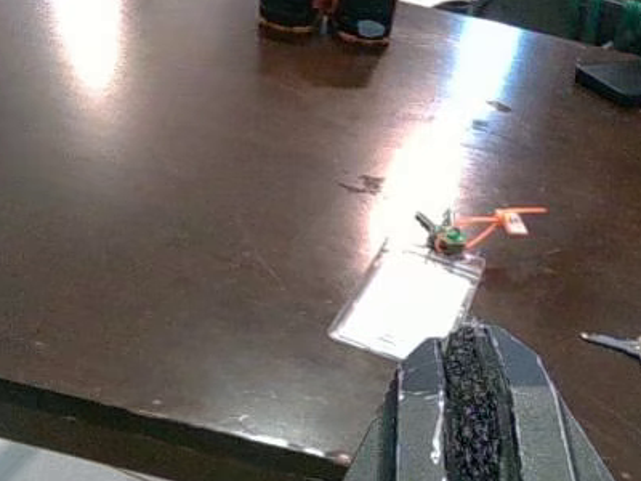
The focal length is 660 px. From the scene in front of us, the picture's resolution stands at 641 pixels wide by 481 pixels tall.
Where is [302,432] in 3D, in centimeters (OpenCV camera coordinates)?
(-0.8, 8.4, 28.2)

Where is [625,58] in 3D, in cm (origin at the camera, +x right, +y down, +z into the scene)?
(38.0, -22.6, 79.0)

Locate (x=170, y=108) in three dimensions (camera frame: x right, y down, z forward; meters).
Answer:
(-0.113, -0.100, 0.523)

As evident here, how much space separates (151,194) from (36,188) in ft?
0.217

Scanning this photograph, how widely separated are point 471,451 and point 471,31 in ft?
2.595

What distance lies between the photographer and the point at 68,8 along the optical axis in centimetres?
66.3

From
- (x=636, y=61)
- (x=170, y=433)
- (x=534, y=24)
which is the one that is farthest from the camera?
(x=534, y=24)

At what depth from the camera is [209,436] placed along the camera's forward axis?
0.923ft

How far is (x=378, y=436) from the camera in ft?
0.270

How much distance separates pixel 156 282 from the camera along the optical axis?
1.169 ft

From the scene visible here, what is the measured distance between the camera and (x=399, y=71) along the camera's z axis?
0.652m

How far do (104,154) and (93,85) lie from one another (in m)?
0.109

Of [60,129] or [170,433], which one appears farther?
[60,129]

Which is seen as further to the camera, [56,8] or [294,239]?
[56,8]

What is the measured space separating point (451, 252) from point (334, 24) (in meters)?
0.374

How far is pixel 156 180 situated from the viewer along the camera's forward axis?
43.7cm

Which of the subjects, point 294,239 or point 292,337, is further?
point 294,239

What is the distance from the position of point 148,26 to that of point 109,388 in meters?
0.456

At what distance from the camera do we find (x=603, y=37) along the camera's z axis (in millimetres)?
924

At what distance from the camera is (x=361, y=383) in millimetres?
310

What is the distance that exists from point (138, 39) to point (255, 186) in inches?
10.33

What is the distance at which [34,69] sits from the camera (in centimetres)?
54.8

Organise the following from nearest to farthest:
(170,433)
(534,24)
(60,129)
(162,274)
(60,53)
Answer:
(170,433) → (162,274) → (60,129) → (60,53) → (534,24)
